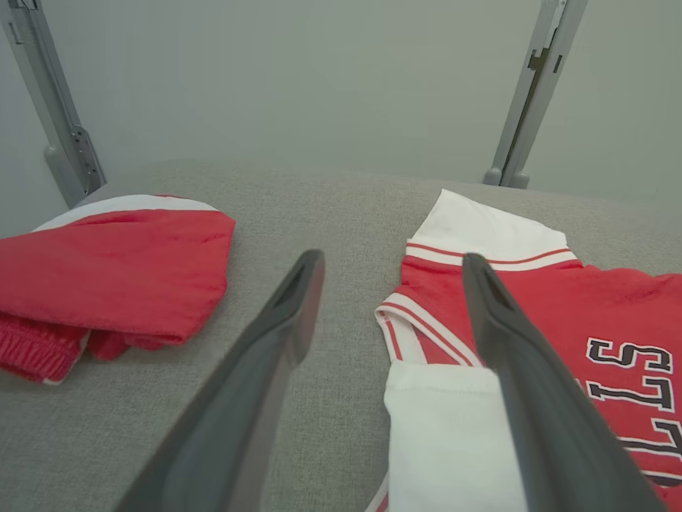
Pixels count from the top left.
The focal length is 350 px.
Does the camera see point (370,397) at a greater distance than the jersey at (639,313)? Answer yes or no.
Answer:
No
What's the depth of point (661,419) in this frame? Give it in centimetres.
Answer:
Approximately 20 centimetres
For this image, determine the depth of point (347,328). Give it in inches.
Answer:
Approximately 10 inches
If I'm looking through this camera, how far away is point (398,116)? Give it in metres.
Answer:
Approximately 0.76 metres
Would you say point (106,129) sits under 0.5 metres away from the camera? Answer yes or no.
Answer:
No
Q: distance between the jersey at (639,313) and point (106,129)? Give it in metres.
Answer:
Approximately 1.05 metres
